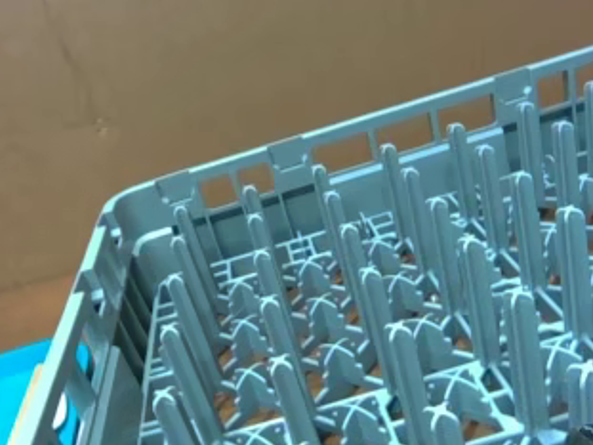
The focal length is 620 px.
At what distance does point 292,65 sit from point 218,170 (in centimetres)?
14.5

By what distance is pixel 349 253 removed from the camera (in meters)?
0.433

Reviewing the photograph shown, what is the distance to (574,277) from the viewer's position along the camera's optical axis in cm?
33.5

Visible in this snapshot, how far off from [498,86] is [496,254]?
0.135m

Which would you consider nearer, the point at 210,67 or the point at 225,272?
the point at 225,272

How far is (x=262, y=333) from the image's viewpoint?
405 mm

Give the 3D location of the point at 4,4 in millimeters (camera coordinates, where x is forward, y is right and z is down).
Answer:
(529, -255, -190)

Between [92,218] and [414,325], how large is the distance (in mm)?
376

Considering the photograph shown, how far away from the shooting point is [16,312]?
1.952 ft

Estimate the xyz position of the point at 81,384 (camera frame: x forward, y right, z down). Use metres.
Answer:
(0.315, -0.112, 0.084)

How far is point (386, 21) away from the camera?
1.862 feet

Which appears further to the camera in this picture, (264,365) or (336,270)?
(336,270)

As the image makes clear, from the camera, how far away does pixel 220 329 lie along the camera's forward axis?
443 millimetres

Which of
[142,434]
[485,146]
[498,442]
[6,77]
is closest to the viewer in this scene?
[498,442]

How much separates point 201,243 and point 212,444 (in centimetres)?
20.2

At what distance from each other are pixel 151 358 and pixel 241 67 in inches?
11.44

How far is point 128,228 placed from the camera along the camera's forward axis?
1.570ft

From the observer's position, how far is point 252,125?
59.5 cm

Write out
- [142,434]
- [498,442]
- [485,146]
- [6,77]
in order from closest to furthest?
1. [498,442]
2. [142,434]
3. [485,146]
4. [6,77]

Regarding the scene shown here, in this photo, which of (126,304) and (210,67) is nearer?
(126,304)

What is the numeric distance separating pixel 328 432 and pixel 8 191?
16.68 inches

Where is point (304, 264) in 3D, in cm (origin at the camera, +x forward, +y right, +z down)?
(47.5, 0.5, 3.2)

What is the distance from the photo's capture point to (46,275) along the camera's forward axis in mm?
640
